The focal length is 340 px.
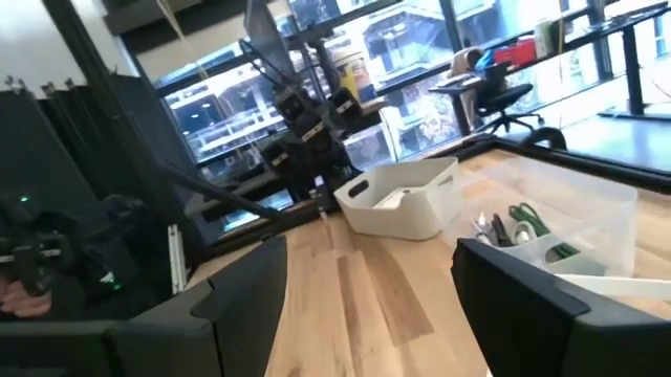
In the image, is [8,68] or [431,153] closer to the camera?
[431,153]

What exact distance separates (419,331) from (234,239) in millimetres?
573

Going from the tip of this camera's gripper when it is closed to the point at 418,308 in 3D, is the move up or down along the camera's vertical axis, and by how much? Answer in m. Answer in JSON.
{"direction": "down", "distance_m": 0.111}

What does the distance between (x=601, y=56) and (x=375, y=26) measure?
2.408 m

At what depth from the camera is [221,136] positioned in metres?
3.490

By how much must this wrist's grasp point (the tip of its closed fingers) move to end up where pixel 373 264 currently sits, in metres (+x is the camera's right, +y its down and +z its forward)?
(0.038, 0.090, 0.386)

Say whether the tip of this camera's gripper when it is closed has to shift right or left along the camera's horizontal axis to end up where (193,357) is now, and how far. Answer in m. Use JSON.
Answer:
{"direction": "left", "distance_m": 0.033}

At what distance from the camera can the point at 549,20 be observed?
227.7cm

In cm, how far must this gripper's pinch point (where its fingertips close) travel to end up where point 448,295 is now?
30.2

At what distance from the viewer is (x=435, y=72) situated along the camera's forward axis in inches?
138.98

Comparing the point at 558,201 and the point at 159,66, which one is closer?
the point at 558,201

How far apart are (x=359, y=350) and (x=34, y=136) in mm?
2602

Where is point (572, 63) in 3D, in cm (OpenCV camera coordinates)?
(245.4, -134.2, 353.9)

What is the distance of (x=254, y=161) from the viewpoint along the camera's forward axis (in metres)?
1.350

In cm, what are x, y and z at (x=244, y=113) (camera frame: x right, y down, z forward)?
(-97.4, -78.3, 345.2)

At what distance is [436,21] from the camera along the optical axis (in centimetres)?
348.3

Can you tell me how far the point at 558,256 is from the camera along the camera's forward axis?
345 millimetres

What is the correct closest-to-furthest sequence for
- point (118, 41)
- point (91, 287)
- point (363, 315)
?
point (363, 315) → point (91, 287) → point (118, 41)

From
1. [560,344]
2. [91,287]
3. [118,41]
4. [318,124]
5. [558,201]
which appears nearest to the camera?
[560,344]

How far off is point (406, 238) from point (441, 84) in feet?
9.301

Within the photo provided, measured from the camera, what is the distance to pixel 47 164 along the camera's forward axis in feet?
6.787

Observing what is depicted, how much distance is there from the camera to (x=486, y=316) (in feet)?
0.275

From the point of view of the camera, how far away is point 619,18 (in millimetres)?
2513

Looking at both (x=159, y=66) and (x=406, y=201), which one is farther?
(x=159, y=66)

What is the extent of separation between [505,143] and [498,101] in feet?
9.638

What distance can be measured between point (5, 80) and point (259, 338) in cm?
310.8

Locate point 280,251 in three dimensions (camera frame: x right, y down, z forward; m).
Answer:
(-0.016, 0.017, 0.094)
